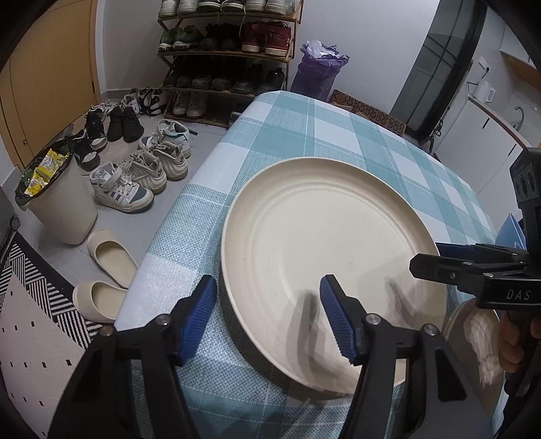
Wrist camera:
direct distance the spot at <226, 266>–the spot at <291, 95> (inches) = 15.2
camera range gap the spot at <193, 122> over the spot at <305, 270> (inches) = 34.1
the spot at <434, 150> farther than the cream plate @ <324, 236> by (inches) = 52.8
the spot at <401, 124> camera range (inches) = 37.1
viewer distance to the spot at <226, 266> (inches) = 4.2
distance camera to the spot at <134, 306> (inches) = 4.1
